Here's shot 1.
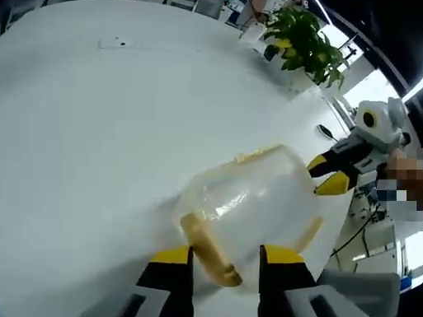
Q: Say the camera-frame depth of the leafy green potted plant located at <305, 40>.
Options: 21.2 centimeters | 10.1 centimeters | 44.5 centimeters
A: 44.5 centimeters
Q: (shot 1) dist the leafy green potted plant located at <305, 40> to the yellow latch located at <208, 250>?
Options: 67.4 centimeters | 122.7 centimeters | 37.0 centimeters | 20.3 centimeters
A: 67.4 centimeters
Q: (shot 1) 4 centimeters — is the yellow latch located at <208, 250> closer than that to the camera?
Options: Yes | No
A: No
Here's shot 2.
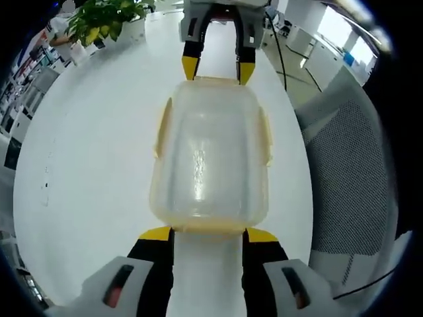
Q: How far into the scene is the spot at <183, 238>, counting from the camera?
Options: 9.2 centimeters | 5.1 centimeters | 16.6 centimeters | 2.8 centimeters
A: 16.6 centimeters
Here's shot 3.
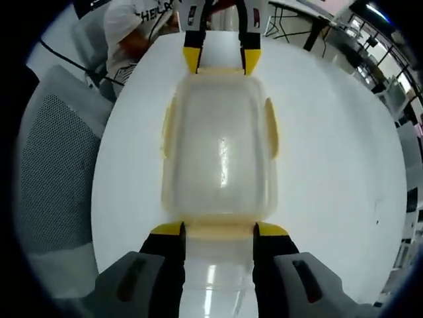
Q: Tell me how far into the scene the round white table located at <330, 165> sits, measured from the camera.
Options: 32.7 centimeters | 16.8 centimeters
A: 16.8 centimeters
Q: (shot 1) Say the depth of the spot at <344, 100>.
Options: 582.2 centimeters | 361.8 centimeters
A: 361.8 centimeters
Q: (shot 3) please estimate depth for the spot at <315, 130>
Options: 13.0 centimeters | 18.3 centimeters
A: 18.3 centimeters
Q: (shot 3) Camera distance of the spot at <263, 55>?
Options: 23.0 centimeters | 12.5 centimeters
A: 23.0 centimeters
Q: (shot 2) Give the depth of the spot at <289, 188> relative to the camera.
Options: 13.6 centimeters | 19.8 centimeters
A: 19.8 centimeters
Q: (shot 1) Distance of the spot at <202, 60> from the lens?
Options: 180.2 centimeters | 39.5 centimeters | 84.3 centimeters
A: 39.5 centimeters
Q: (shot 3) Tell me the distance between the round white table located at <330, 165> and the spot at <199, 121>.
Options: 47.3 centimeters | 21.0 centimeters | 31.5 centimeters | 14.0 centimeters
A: 21.0 centimeters
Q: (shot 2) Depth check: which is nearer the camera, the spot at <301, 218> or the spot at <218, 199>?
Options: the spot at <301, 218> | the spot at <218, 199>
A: the spot at <218, 199>
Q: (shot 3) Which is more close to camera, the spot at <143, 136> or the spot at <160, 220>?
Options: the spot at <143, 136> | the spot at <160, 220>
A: the spot at <160, 220>
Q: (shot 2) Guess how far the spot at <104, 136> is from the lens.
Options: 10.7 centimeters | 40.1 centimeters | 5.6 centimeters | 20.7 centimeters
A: 20.7 centimeters
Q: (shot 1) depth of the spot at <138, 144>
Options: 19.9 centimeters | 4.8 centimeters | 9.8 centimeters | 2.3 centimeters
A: 19.9 centimeters
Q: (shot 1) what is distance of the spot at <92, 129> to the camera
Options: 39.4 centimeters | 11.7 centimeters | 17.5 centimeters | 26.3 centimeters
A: 17.5 centimeters
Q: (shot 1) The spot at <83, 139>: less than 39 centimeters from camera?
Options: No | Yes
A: Yes
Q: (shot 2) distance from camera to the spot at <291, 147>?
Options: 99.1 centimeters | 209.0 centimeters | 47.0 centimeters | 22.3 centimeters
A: 22.3 centimeters
